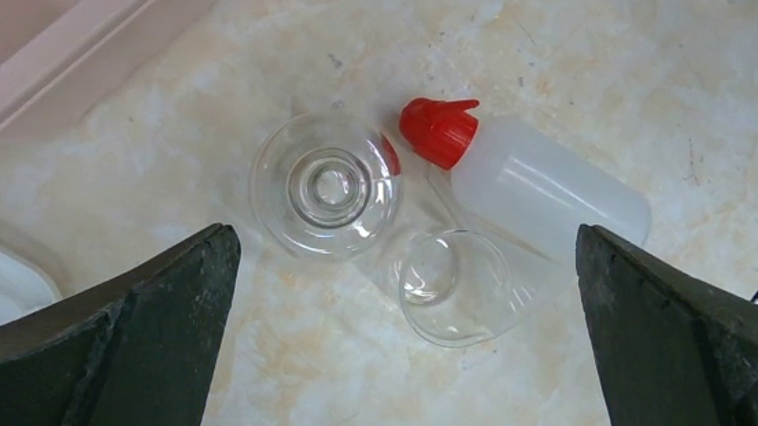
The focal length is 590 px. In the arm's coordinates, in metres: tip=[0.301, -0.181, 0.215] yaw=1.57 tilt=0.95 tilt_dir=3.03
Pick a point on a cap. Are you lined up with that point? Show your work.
Cap: at (436, 123)
Going straight down, the gripper lands at: (362, 225)
Error right in the picture ≈ 0.041 m
Error up in the picture ≈ 0.054 m
Picture right, in the arm's axes = (cos(yaw), sin(yaw)) = (cos(1.57), sin(1.57)) = (0.001, 1.000)
Picture up, in the arm's axes = (-sin(yaw), cos(yaw)) = (-1.000, 0.001)
Move = error right * picture right + error up * picture up = 0.041 * (0.001, 1.000) + 0.054 * (-1.000, 0.001) = (-0.054, 0.041) m
Target = tip + move = (0.301, -0.181) + (-0.054, 0.041) = (0.247, -0.140) m
Distance to move = sqrt((-0.054)^2 + 0.041^2) = 0.068 m
Lined up (within 0.02 m)? 0.068 >= 0.02, so no
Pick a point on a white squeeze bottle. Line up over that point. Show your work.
White squeeze bottle: at (525, 184)
Going straight down, the gripper lands at: (362, 225)
Error right in the picture ≈ 0.090 m
Error up in the picture ≈ 0.022 m
Picture right, in the arm's axes = (cos(yaw), sin(yaw)) = (cos(1.57), sin(1.57)) = (0.001, 1.000)
Picture up, in the arm's axes = (-sin(yaw), cos(yaw)) = (-1.000, 0.001)
Move = error right * picture right + error up * picture up = 0.090 * (0.001, 1.000) + 0.022 * (-1.000, 0.001) = (-0.022, 0.090) m
Target = tip + move = (0.301, -0.181) + (-0.022, 0.090) = (0.279, -0.091) m
Distance to move = sqrt((-0.022)^2 + 0.090^2) = 0.093 m
Lined up already (within 0.02 m)? 0.093 >= 0.02, so no
